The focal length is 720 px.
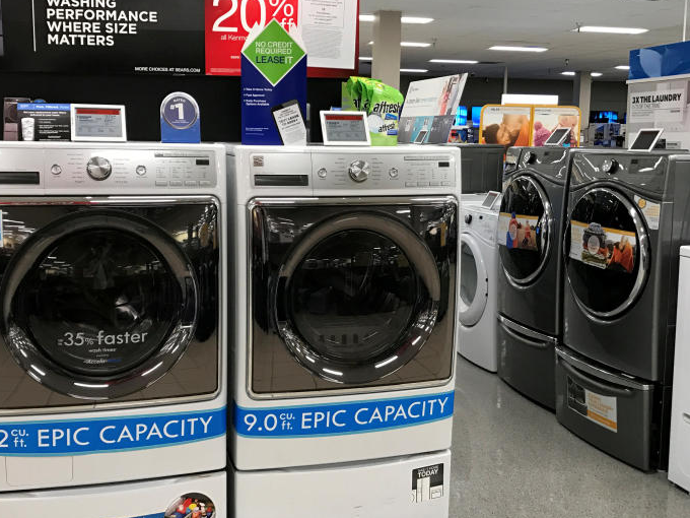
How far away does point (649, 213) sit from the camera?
2.96 meters

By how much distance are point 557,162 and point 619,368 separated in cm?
109

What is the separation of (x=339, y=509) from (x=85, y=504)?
2.48ft

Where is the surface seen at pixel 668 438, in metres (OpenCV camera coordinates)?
(1.35, 0.75, 3.06)

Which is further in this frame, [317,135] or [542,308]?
[542,308]

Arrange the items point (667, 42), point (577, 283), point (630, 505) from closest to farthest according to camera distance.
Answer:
point (630, 505) < point (577, 283) < point (667, 42)

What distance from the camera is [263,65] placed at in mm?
2288

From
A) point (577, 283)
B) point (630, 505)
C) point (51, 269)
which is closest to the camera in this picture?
point (51, 269)

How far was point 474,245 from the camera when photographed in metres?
4.44

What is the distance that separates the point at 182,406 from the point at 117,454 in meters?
0.22

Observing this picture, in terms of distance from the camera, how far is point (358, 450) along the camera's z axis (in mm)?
2242

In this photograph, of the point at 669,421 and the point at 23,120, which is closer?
the point at 23,120

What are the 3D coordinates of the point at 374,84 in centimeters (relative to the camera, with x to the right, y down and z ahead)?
(11, -64, 268)

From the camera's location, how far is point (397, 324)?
7.38 feet

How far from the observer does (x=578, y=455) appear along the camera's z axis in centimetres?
325

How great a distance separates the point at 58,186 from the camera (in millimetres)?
1909

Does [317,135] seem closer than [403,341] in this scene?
No

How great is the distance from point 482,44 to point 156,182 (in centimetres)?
1364

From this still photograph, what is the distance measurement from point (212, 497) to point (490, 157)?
392cm

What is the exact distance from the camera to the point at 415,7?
35.1 feet

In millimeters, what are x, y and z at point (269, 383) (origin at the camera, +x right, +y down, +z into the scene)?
(-222, 365, 2115)

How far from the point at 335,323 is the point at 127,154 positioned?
0.77 m

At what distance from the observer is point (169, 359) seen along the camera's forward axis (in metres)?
2.05
